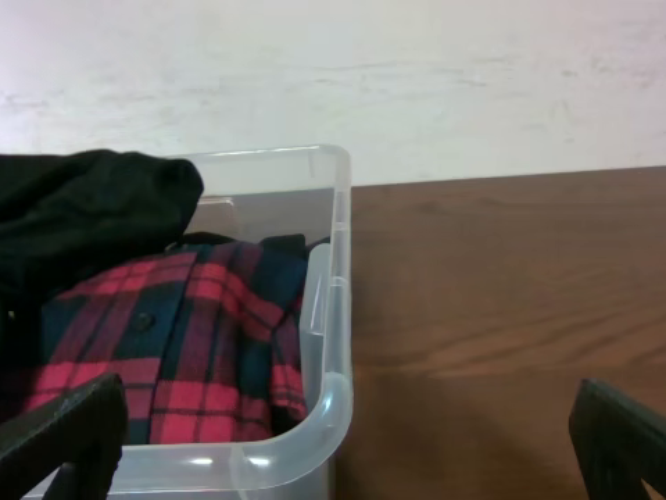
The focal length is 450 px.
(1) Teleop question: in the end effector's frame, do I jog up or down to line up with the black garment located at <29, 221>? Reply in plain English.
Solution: You'd move down.
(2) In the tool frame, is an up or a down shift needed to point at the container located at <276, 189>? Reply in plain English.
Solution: It's down in the gripper's frame.
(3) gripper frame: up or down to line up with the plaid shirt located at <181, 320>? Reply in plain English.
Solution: It's down in the gripper's frame.
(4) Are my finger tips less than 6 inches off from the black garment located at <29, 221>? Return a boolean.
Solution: false
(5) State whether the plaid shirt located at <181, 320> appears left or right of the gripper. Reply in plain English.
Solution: Hmm, left.
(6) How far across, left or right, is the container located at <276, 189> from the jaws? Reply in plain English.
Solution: It's 2.3 inches to the left.
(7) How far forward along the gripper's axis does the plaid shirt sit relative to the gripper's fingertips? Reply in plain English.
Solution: 4.5 inches.
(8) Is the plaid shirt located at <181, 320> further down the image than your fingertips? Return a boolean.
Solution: False.
